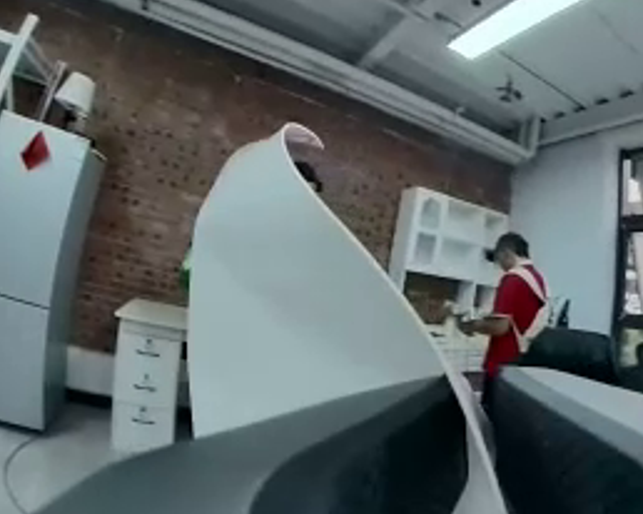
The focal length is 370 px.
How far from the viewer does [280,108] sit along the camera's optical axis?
2698 millimetres

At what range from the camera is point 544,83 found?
2.29 metres

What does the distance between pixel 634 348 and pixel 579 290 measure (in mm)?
632

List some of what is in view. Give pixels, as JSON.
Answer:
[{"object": "cloth", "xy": [295, 310]}]

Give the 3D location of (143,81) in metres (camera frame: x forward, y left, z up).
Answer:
(2.423, 1.244, 1.090)

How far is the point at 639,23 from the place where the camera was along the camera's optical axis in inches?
52.79

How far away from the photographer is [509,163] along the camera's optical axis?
130.46 inches

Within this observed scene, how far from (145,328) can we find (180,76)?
63.26 inches

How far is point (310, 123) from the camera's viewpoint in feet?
9.09

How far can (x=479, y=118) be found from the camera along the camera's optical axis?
312.0 cm

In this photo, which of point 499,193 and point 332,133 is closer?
point 332,133

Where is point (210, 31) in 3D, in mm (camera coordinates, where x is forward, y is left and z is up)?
(2284, 803, 1395)

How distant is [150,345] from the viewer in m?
2.01

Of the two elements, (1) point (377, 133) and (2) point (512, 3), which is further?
(1) point (377, 133)

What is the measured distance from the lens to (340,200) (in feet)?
9.41

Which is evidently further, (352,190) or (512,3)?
(352,190)

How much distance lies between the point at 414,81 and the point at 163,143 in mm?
1961

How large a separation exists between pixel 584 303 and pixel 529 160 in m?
1.49
